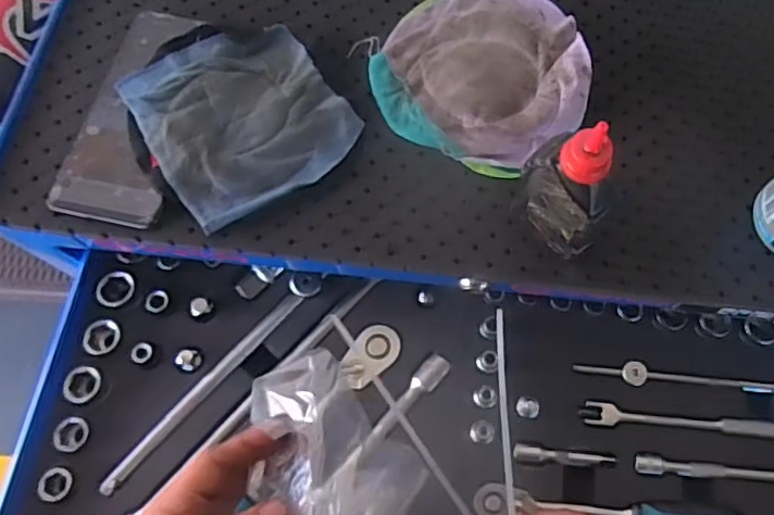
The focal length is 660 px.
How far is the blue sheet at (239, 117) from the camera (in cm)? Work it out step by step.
Endpoints: (179, 36), (300, 188)
Real size ≈ 13.8 cm
Size in the image = sqrt((300 - 179)^2 + (188 - 36)^2) = 194 px
Depth = focal length * real size / size in the image = 660 * 13.8 / 194 = 46.9 cm
